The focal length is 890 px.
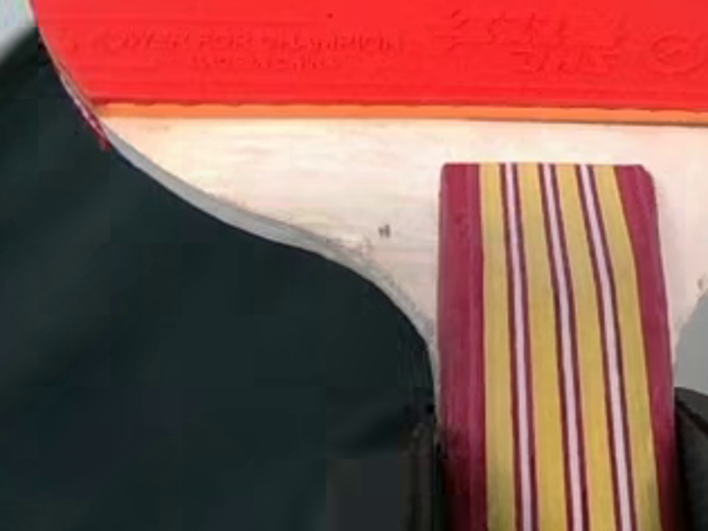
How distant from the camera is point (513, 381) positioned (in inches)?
3.37

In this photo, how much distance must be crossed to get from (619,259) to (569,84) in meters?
0.03

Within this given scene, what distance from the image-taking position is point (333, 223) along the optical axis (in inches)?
4.40

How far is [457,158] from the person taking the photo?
114 mm

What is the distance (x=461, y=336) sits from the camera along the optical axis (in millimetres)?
91

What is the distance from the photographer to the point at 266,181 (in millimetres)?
115

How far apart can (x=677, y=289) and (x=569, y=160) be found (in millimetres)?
22

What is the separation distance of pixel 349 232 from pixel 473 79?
0.087 ft

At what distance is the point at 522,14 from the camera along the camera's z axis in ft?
0.39

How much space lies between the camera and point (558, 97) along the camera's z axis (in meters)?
0.12

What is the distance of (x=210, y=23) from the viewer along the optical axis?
12.2cm

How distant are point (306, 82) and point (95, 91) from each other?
27 millimetres

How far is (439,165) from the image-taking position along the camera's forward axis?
114 millimetres

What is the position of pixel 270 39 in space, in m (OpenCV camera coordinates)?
(-0.010, -0.029, 0.121)

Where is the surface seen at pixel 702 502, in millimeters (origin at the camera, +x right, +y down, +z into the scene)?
(31, 21, 75)

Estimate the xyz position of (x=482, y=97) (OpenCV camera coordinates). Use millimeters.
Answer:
(17, -22, 116)
